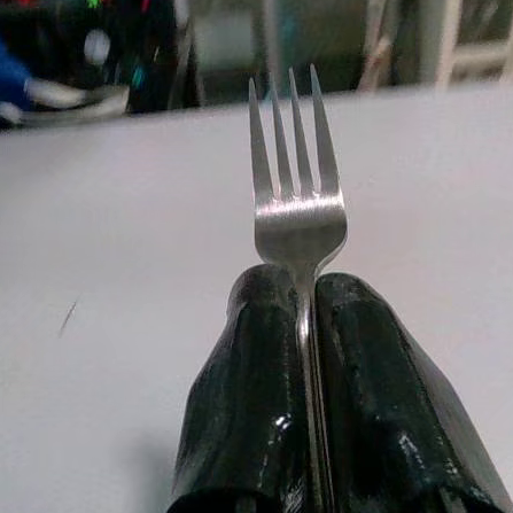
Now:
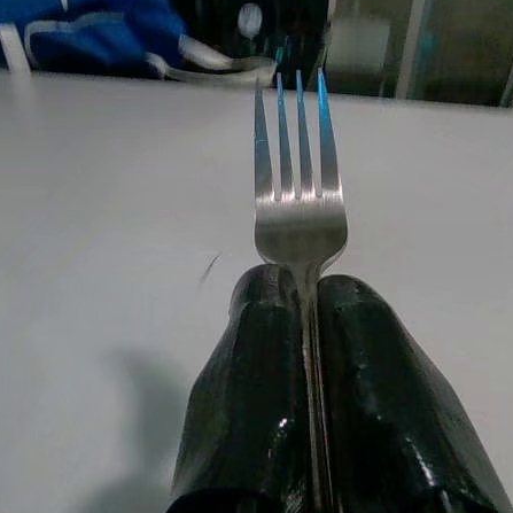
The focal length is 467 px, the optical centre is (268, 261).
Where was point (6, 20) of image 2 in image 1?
out of view
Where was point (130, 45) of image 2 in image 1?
out of view
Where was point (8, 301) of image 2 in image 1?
out of view
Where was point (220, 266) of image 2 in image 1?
[72, 317]
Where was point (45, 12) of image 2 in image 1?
out of view
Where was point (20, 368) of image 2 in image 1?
out of view
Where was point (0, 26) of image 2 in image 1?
out of view
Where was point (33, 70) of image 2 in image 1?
out of view
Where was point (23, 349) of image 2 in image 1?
out of view
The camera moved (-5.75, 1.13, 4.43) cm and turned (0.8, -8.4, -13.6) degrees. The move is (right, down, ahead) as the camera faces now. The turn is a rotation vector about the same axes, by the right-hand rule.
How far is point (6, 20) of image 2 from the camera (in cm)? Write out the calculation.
Same point in image 1: out of view, so can't triangulate
Depth by eye ~ 65.4 cm
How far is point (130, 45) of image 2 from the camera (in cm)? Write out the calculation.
Same point in image 1: out of view, so can't triangulate
Depth by eye ~ 70.3 cm
